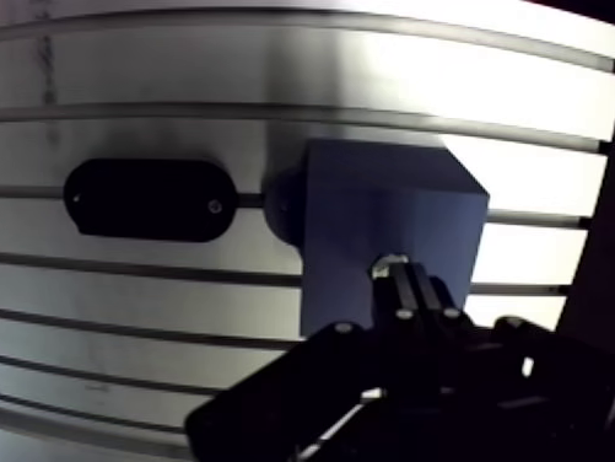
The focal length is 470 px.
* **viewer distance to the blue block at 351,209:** 18.4 centimeters
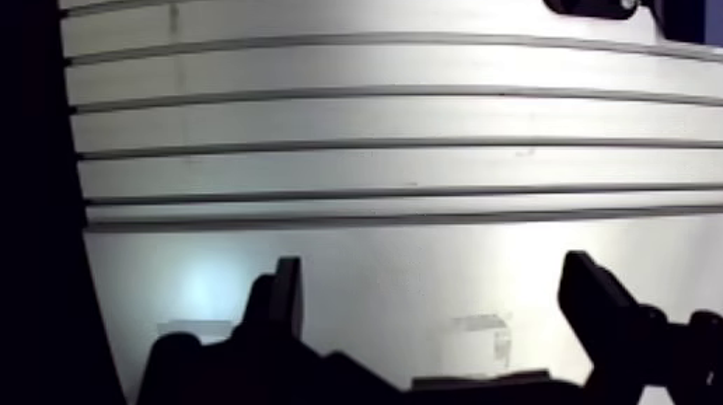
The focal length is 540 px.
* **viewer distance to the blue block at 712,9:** 40.6 centimeters
